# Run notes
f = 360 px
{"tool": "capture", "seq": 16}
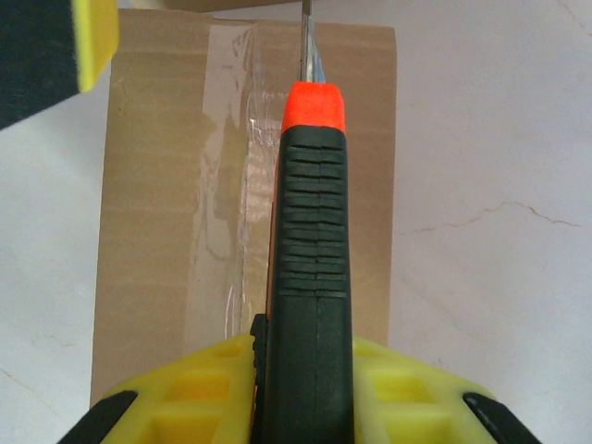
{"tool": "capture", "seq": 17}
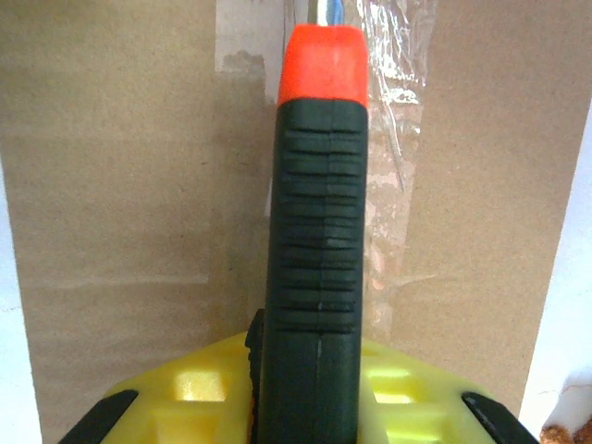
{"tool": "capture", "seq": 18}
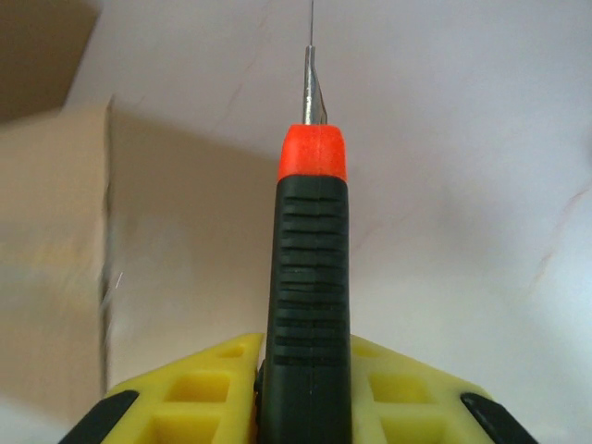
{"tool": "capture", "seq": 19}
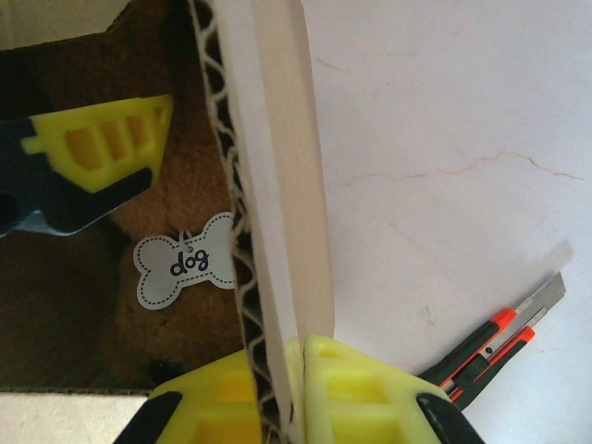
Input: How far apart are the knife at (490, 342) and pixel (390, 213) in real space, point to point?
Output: 137 mm
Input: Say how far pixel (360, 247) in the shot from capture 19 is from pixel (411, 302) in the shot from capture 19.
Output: 65 mm
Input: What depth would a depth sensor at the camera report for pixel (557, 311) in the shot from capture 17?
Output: 304 mm
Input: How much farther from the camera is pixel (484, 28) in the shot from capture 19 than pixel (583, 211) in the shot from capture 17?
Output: 49 mm
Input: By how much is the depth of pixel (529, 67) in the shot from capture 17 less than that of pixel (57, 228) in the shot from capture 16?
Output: 240 mm
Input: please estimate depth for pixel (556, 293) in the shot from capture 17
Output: 299 mm
